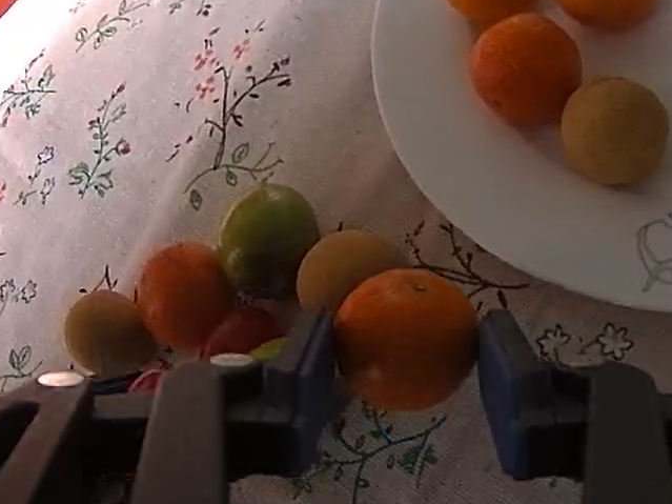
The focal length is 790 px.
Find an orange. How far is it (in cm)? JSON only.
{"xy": [403, 325], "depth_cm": 13.2}
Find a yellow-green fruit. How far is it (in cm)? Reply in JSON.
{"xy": [613, 125], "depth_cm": 18.0}
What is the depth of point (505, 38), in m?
0.203
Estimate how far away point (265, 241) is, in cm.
20.8
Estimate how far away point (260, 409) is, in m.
0.095
